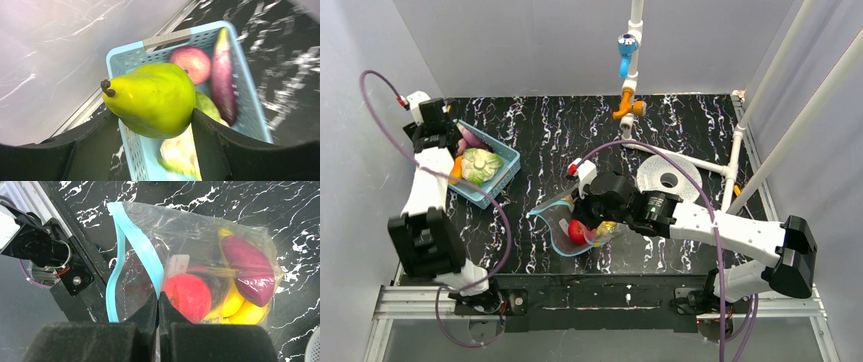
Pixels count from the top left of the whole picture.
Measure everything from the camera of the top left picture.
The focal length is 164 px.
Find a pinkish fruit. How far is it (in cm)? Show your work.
Position in the image: (190, 62)
Opposite edges: (177, 48), (209, 77)
Span in the image = √((209 - 177)² + (77 - 48)²) = 43 px
True span ≈ 7.6 cm
Distance = focal length × true span / span in the image = 164 × 7.6 / 43 = 29.0 cm
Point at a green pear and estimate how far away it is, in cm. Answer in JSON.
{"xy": [155, 94], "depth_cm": 10.7}
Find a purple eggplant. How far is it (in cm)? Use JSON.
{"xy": [222, 82], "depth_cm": 27.2}
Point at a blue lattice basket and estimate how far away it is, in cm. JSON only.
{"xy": [124, 53], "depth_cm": 26.9}
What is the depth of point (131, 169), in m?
0.23
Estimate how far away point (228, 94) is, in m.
0.27
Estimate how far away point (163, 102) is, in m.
0.11
